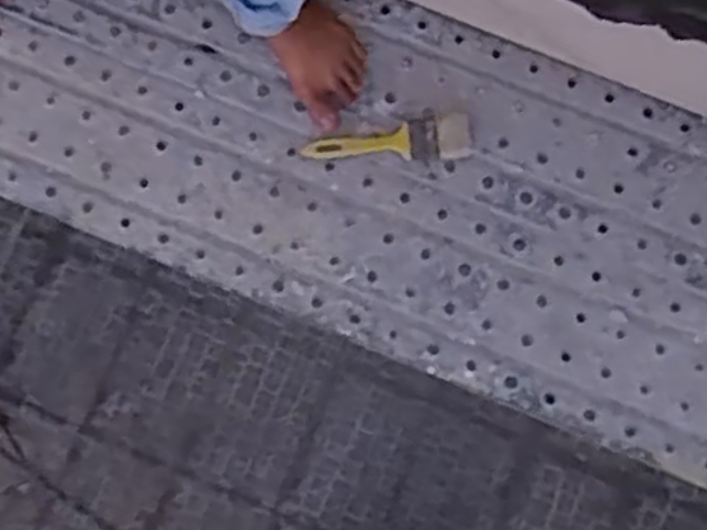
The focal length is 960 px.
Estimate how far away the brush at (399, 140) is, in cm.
118.2
